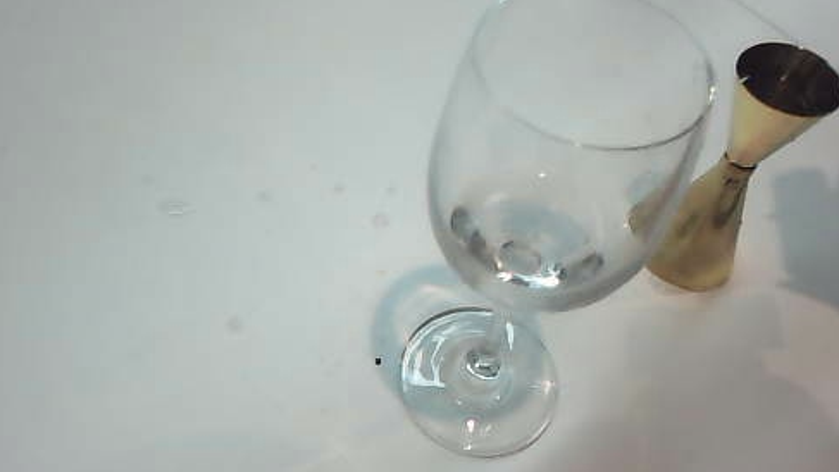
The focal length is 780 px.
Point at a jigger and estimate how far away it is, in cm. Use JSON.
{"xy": [786, 86], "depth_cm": 33.1}
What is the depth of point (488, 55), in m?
0.233
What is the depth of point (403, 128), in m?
0.460
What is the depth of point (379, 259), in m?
0.405
